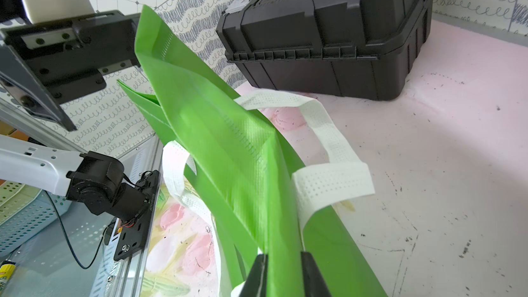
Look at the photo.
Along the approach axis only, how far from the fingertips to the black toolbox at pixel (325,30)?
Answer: 30 cm
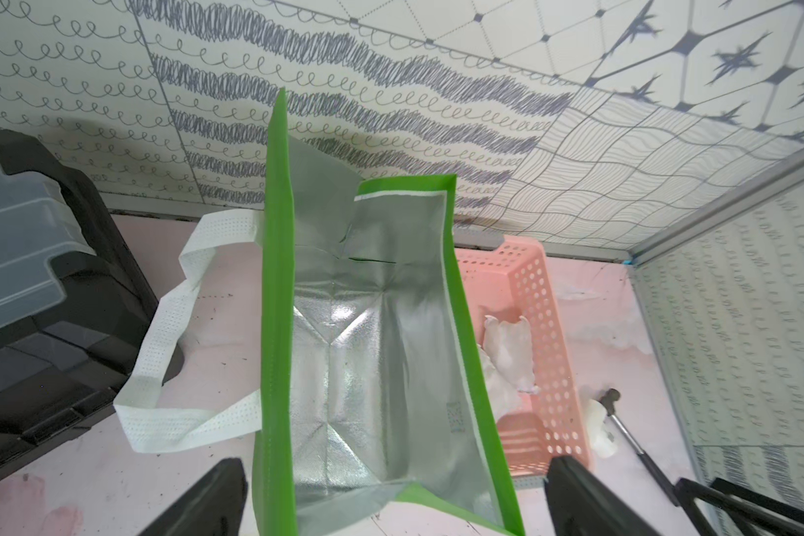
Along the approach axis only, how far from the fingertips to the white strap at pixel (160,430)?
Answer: 8 cm
